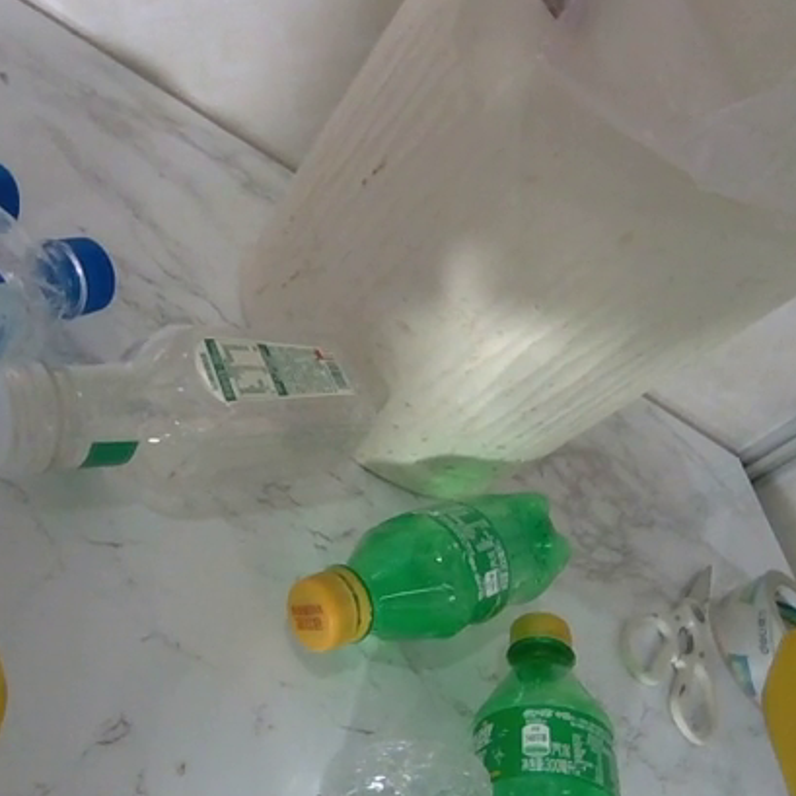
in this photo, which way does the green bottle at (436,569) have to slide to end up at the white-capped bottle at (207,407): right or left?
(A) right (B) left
B
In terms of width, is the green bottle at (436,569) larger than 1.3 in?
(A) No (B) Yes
B
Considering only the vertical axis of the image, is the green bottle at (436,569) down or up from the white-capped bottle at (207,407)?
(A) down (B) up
A
